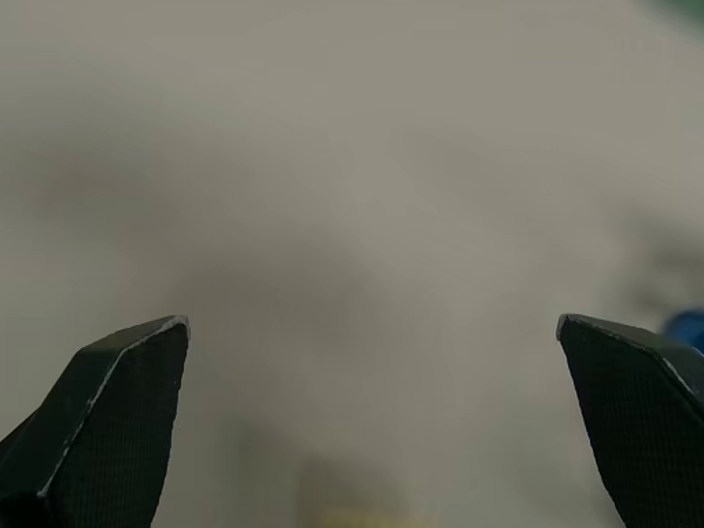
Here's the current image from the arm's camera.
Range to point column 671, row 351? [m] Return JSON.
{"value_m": 0.075}
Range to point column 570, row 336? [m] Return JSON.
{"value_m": 0.099}
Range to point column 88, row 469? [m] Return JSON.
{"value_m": 0.061}
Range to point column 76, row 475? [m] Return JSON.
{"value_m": 0.059}
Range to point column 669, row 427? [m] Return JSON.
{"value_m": 0.071}
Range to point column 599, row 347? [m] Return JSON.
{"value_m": 0.089}
